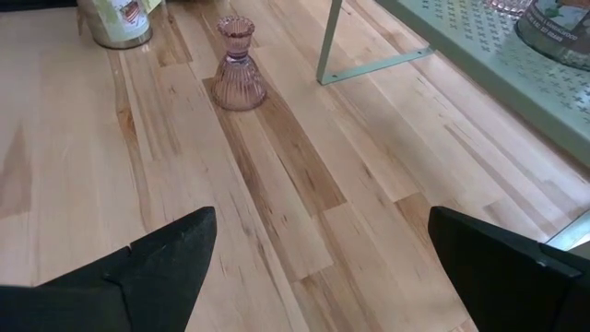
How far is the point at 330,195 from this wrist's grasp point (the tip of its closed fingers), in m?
0.198

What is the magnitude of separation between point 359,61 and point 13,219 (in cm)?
44.1

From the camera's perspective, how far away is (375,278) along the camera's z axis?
26.1 centimetres

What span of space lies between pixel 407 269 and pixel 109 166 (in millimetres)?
303

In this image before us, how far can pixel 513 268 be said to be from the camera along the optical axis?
2.80 inches

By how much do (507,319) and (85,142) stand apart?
0.370m

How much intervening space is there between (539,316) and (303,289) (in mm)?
203

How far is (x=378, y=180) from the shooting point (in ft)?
1.066

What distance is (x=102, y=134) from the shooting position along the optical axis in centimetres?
31.8

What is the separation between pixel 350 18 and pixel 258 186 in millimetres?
386

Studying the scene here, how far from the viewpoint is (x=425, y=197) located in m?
0.319

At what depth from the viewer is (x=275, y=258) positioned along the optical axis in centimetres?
26.1

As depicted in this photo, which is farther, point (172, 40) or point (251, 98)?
point (172, 40)

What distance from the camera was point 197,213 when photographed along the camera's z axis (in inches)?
3.82

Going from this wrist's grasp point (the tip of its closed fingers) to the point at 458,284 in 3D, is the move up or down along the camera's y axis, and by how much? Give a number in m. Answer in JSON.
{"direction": "down", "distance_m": 0.018}

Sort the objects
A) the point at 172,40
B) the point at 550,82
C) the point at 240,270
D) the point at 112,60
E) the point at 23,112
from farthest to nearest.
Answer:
1. the point at 172,40
2. the point at 112,60
3. the point at 23,112
4. the point at 240,270
5. the point at 550,82

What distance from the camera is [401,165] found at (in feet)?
1.120

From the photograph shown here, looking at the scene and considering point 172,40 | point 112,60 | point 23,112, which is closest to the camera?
point 23,112

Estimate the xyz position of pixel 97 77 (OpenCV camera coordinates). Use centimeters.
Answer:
(-25.4, -11.1, 36.7)

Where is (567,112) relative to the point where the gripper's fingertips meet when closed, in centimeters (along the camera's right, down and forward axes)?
(15.2, -5.2, 7.2)

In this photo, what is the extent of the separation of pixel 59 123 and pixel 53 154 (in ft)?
0.144

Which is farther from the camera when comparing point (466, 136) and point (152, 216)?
point (466, 136)

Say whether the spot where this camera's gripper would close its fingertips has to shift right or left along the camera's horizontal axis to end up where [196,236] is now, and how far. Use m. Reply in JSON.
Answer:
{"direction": "left", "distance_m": 0.042}

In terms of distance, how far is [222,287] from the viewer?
0.242 meters

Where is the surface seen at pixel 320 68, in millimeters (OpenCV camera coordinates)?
(25, -131, 398)

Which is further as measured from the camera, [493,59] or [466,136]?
[466,136]

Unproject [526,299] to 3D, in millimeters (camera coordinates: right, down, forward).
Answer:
(51, 30, 67)
